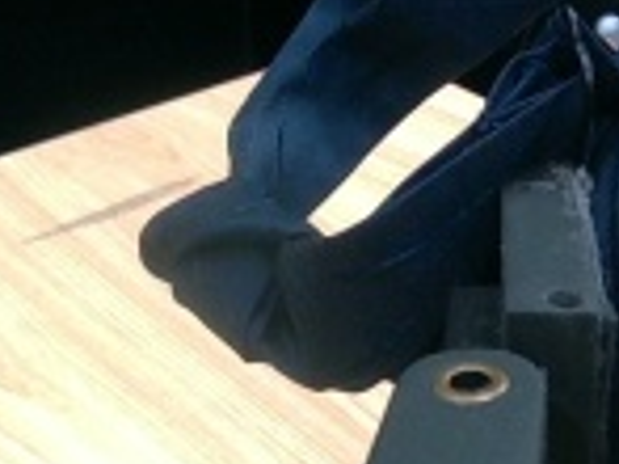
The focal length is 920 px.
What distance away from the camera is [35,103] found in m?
1.271

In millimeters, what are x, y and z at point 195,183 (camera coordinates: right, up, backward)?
(-53, 25, -489)

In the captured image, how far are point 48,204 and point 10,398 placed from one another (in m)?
0.127

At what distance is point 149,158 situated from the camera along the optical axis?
0.507 meters

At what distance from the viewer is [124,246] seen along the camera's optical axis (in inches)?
17.50

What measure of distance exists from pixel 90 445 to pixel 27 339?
0.064m

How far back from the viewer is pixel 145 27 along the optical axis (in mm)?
1325

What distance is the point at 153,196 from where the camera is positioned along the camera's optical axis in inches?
18.81

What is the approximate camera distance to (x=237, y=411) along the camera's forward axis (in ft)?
1.181

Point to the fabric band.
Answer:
[490,48]

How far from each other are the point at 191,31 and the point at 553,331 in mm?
1348

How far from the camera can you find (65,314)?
40.5 cm

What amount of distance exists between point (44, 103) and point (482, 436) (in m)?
1.276

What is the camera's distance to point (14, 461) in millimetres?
343

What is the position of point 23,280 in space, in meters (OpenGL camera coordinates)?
(-0.114, -0.019, -0.423)
